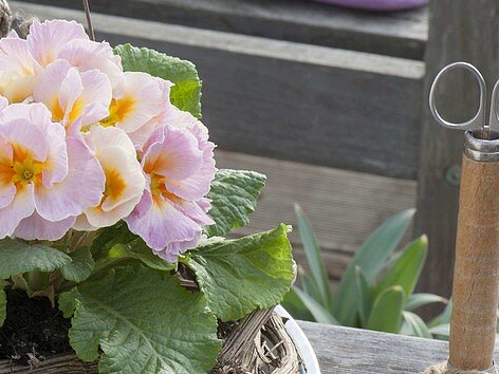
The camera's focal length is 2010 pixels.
depth at the wooden handle at <477, 264> ... 1.02m
